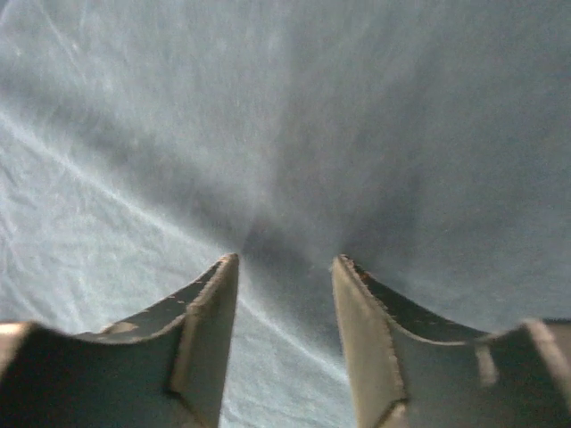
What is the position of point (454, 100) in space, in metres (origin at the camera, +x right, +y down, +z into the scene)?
(0.055, -0.039, 0.115)

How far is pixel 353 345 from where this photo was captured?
4.24 inches

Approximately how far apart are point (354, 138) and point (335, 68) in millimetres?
27

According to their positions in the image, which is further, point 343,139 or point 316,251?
point 316,251

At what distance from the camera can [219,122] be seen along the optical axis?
0.162 m

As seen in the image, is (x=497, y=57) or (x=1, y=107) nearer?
(x=497, y=57)

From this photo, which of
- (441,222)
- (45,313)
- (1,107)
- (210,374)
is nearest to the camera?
(210,374)

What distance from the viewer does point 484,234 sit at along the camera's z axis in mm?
123

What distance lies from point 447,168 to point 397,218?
26 millimetres

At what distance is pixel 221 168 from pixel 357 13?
8.8 cm

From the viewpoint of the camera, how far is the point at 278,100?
0.474 feet

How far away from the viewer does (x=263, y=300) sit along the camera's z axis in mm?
182

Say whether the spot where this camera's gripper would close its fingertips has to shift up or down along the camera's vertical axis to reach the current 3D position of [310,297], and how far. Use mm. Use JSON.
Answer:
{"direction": "down", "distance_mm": 19}

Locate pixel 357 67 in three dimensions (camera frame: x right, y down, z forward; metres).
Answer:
(0.025, -0.055, 0.126)

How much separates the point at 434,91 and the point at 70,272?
0.279 m

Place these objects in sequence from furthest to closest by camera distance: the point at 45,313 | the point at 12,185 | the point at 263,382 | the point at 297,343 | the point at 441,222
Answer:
the point at 45,313
the point at 12,185
the point at 263,382
the point at 297,343
the point at 441,222

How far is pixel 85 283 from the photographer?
0.862ft

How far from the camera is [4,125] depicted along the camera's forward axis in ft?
0.818

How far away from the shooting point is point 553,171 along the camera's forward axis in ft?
0.355

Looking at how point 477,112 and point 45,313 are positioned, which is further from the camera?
point 45,313

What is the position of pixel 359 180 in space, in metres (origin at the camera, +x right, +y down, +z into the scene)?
(0.028, -0.015, 0.139)

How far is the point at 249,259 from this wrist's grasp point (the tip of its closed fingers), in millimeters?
34

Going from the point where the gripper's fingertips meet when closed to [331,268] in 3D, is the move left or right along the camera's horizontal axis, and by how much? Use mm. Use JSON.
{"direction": "right", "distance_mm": 21}

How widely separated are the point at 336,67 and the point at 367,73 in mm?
12

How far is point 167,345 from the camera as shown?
64 mm

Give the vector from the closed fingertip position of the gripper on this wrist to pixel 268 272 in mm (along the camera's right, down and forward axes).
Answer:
(-8, 8, 25)

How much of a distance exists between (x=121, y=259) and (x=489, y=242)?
0.212 m
